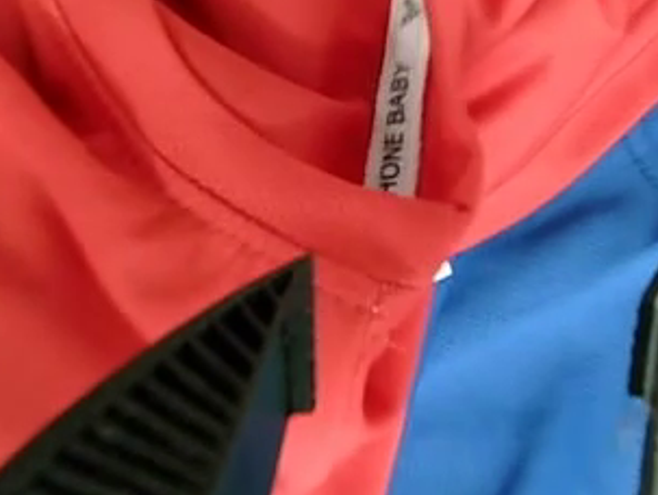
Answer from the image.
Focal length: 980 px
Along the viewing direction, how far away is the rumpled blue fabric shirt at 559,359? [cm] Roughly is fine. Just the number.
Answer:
20
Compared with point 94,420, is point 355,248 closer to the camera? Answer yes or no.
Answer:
No
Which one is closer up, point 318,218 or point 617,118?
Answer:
point 318,218
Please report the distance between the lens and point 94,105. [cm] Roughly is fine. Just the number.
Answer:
16
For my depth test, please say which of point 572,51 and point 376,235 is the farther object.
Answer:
point 572,51
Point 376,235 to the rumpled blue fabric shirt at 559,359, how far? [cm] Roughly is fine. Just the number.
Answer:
7
